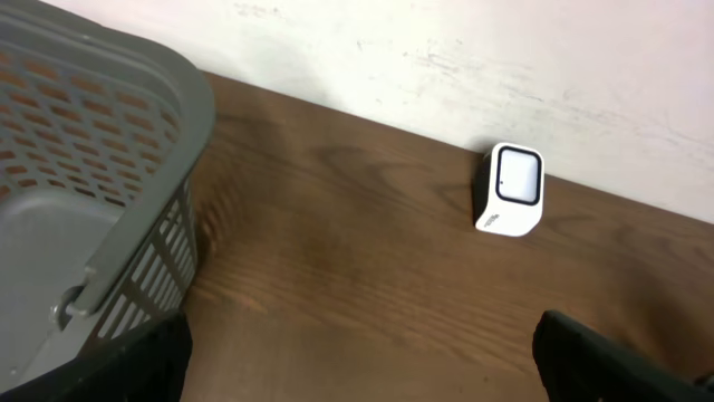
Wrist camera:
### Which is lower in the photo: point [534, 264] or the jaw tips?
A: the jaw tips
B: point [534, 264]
A

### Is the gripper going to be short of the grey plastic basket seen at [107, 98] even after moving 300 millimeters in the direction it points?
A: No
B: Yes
A

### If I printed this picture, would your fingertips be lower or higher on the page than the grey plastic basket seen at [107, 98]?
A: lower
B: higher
A

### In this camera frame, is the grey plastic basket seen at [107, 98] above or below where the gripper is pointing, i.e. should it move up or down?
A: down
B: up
B

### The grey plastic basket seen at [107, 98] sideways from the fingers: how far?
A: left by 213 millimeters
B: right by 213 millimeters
A

